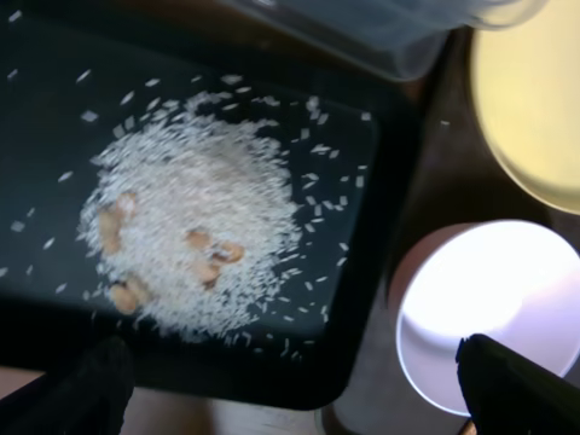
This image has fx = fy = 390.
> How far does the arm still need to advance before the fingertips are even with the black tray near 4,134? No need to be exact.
14cm
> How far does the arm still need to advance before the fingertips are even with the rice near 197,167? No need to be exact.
15cm
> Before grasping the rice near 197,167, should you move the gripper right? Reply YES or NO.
NO
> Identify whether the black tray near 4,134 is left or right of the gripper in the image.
Left
